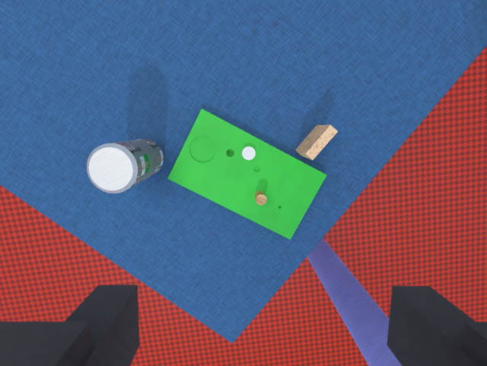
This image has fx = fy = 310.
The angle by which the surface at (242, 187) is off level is 0°.
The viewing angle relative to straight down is 10°.
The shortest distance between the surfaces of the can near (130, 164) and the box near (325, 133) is 19.1 cm.
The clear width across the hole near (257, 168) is 0.9 cm.
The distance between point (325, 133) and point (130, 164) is 23.3 cm.
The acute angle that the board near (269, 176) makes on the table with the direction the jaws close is 27°.
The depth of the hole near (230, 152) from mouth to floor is 1.0 cm.
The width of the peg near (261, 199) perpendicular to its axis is 1.5 cm.
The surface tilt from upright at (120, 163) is 90°.
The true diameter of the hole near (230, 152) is 1.1 cm.
